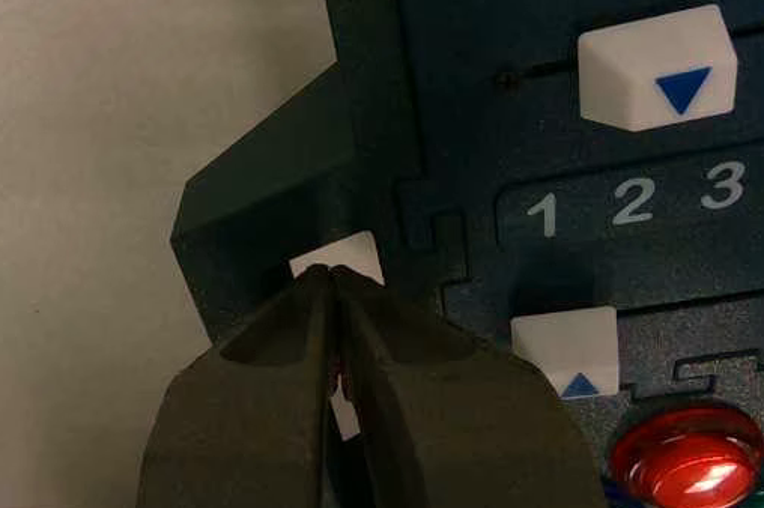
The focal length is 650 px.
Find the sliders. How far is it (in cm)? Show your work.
Pixel: (656, 68)
Endpoints: (645, 18), (666, 126)
Size in the image = √((666 − 645)² + (126 − 18)²) = 110 px
Actual size ≈ 1.5 cm
Depth = focal length × actual size / size in the image = 650 × 1.5 / 110 = 8.9 cm
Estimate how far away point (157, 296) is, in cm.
24.1
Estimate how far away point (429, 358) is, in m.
0.090
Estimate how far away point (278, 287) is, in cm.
12.7
